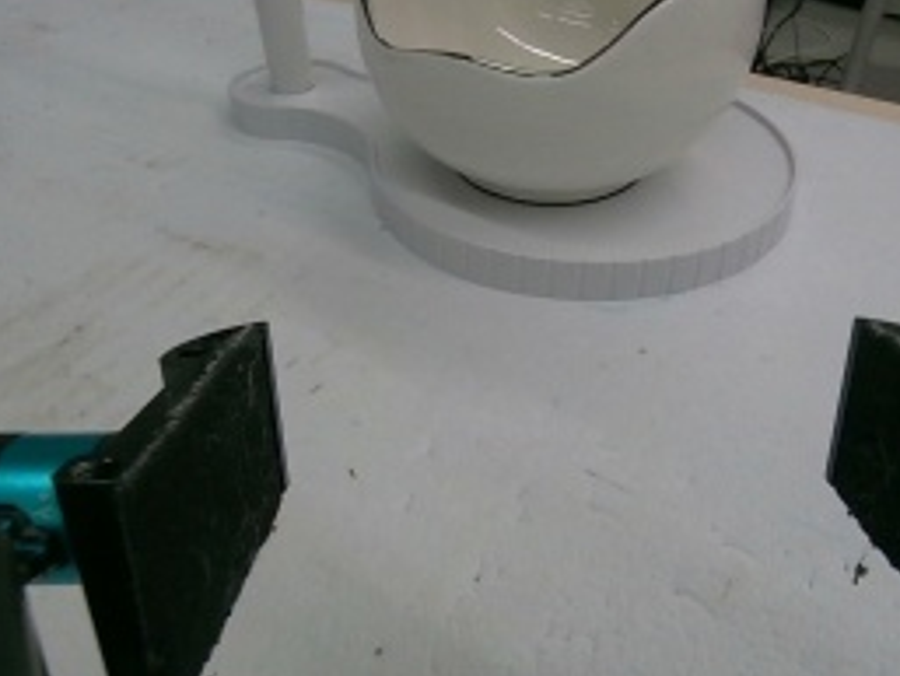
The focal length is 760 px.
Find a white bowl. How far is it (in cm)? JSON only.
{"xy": [551, 85], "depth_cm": 21.5}
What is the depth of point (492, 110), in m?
0.225
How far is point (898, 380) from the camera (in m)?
0.097
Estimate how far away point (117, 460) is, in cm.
7.5
